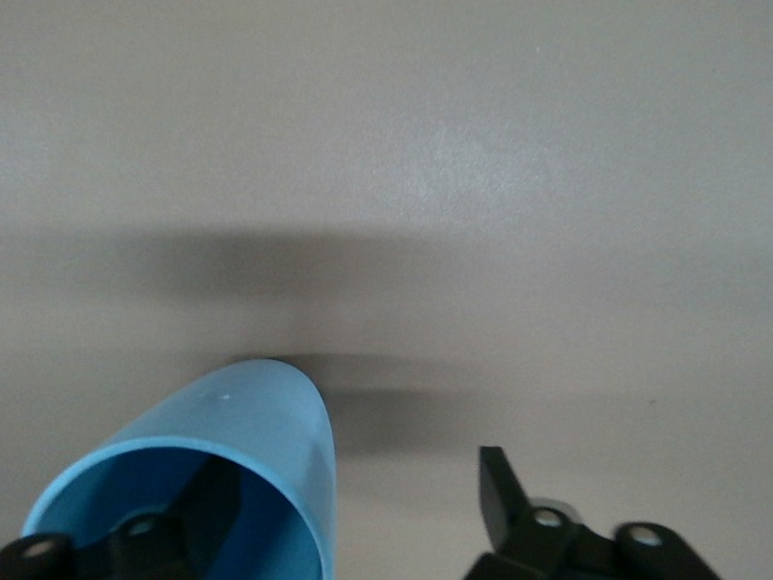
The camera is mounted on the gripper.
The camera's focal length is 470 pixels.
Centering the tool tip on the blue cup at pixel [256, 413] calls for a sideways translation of 30 mm left.
